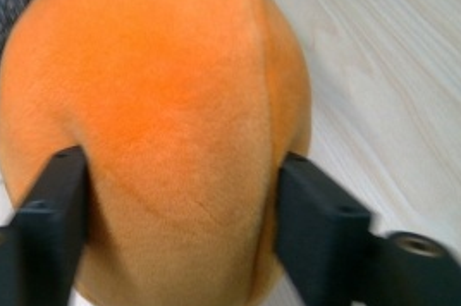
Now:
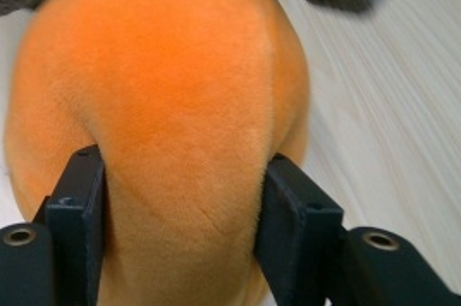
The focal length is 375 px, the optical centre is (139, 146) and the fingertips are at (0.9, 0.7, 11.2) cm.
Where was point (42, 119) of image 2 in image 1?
[23, 122]
